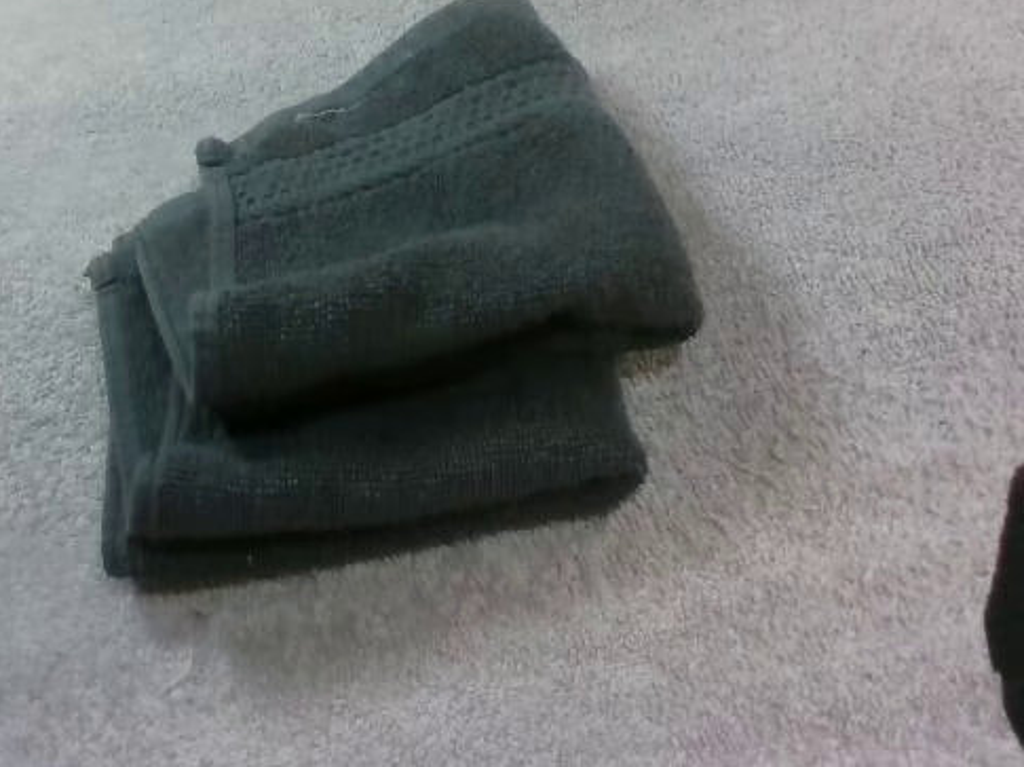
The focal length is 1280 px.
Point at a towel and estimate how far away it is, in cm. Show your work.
Pixel: (364, 334)
Edge pixels: (103, 339), (672, 223)
Span in the image = sqrt((672 - 103)^2 + (339 - 223)^2) = 581 px
Physical span ≈ 16.8 cm
Depth = focal length * physical span / span in the image = 1280 * 16.8 / 581 = 37.0 cm
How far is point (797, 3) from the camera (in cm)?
44.5
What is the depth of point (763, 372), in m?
0.35
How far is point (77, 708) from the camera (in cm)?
31.8
